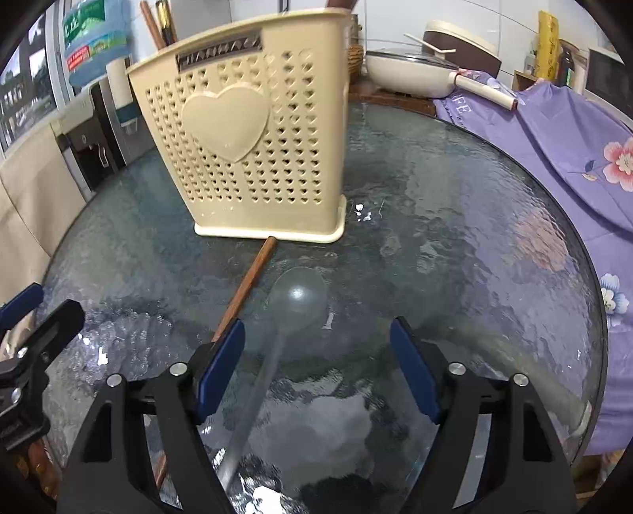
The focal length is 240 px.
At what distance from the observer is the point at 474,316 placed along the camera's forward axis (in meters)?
0.137

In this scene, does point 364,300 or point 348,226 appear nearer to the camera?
point 364,300

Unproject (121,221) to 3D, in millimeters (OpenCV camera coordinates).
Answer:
(-251, -44, 237)

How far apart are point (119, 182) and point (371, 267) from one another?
17.64 inches

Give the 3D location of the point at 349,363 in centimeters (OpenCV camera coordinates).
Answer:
(1.9, 6.1, 12.6)

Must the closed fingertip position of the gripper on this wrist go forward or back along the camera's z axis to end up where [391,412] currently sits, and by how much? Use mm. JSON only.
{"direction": "back", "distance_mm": 24}

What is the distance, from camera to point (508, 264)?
0.162 m

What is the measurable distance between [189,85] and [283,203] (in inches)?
4.02

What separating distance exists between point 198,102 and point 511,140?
65.9cm

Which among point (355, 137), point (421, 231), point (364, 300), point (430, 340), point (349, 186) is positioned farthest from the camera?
point (355, 137)

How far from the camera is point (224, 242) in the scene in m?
0.195

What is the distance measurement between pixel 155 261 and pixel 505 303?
29.3cm

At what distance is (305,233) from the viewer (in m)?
0.186

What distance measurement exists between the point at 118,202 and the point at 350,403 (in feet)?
1.285

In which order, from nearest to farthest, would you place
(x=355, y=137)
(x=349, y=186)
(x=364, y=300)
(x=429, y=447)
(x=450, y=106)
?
(x=429, y=447)
(x=364, y=300)
(x=349, y=186)
(x=355, y=137)
(x=450, y=106)

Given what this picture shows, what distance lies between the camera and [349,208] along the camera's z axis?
0.705 ft

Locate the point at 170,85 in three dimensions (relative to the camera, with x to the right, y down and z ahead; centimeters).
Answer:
(-8.6, -10.0, 9.7)

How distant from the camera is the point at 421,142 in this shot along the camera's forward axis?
31.8cm

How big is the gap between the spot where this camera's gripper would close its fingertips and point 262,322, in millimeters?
40

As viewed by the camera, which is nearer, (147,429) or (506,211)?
(147,429)

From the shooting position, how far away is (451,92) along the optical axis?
48.7 centimetres

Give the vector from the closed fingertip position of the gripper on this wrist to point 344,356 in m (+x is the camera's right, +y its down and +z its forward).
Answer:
(0.015, 0.021, 0.000)

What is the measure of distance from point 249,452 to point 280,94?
0.186m

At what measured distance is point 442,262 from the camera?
168 millimetres

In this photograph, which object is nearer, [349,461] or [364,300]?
[349,461]

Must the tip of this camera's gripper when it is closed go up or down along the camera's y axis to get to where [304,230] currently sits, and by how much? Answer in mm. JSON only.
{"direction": "up", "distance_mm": 55}

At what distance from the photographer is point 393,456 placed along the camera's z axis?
8.8 centimetres
